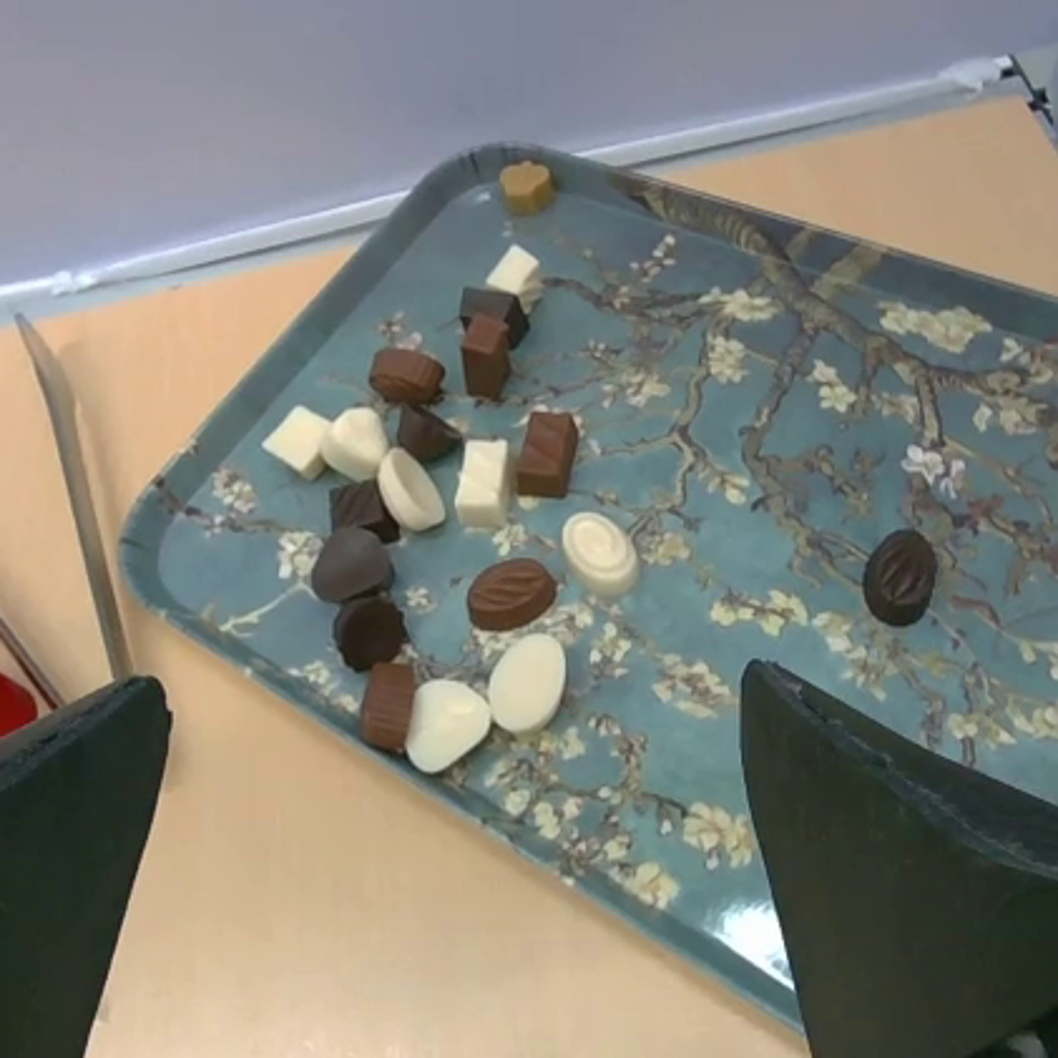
Suppose the robot wants the blue flowered tray @ column 790, row 393 to leave its view as fast as possible. Should it rotate the camera right or left?
left
Where should a highlight box go to cover the blue flowered tray @ column 790, row 393, right or left?
right
